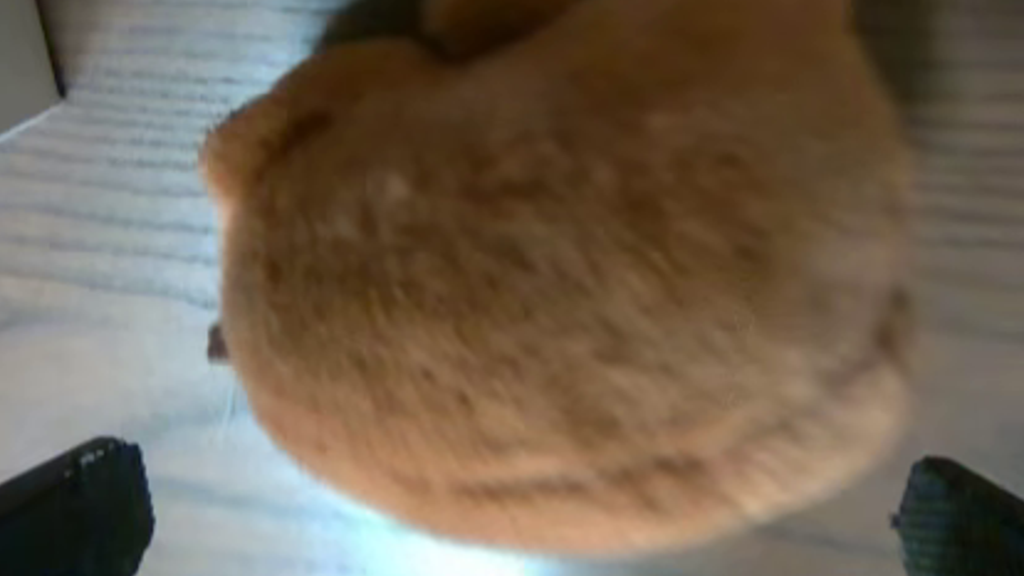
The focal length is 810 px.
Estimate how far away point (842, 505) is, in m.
0.203
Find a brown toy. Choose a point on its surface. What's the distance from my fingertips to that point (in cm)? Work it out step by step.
Where the fingertips would meet: at (515, 513), depth ≈ 9.5 cm
Brown toy: at (565, 332), depth ≈ 9.1 cm
Ahead = object depth − fingertip depth = 9.1 − 9.5 = -0.4 cm
Right of the fingertips ≈ 0.6 cm
Down from the fingertips ≈ -2.2 cm
Distance = √(ahead² + right² + down²) = √((-0.4)² + 0.6² + (-2.2)²) = 2.3 cm
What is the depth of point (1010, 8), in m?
0.148
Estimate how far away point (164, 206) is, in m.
0.183
